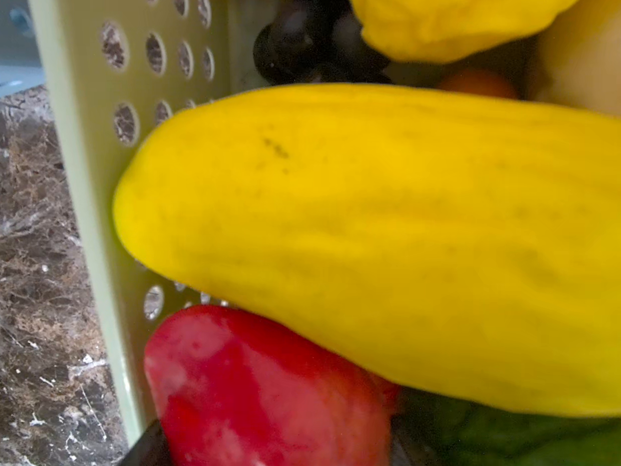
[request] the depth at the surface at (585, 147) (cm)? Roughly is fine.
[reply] 6 cm.
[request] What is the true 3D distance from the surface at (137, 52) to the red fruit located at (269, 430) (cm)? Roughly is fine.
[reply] 9 cm.
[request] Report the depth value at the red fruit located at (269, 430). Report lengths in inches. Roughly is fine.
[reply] 3 in.
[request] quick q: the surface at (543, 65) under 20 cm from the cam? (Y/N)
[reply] Y.
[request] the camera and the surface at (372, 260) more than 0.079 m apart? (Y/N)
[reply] N.
